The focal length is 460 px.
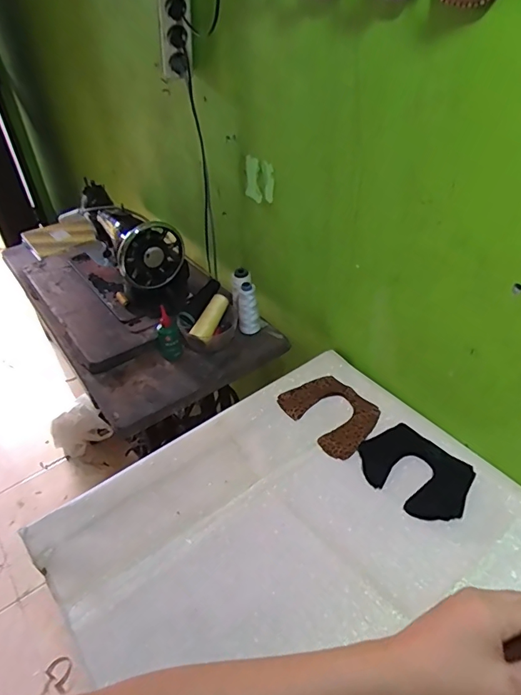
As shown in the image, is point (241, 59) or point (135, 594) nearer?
point (135, 594)

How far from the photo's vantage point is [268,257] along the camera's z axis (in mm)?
1005

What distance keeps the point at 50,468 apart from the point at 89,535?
3.529 feet

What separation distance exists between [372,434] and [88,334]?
62.3 cm

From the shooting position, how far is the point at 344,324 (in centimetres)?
87.7

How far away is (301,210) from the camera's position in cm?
86.1

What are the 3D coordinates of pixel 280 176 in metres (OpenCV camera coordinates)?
(0.036, -0.314, 0.853)

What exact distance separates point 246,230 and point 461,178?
0.53m

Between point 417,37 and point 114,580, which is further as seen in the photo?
point 114,580

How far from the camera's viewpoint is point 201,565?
62.5cm

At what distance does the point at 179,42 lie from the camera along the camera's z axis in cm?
83.8

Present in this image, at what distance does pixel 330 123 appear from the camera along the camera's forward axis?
0.70 metres

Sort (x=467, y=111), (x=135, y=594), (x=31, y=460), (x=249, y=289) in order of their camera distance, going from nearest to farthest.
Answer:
1. (x=467, y=111)
2. (x=135, y=594)
3. (x=249, y=289)
4. (x=31, y=460)

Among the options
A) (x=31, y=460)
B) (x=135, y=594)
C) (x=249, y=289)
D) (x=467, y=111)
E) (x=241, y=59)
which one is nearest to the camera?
(x=467, y=111)

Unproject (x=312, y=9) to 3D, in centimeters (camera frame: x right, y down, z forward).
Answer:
(7.0, -45.7, 63.0)

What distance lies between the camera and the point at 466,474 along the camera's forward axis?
69.3 centimetres

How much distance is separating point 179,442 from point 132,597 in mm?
238

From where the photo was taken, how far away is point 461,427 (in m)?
0.76

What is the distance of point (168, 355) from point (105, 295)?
283 mm

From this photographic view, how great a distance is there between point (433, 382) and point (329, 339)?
0.23m

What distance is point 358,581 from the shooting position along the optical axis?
604 millimetres

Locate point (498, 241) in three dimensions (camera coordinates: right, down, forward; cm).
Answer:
(28.2, -12.6, 55.8)

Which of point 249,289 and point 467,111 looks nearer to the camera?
point 467,111
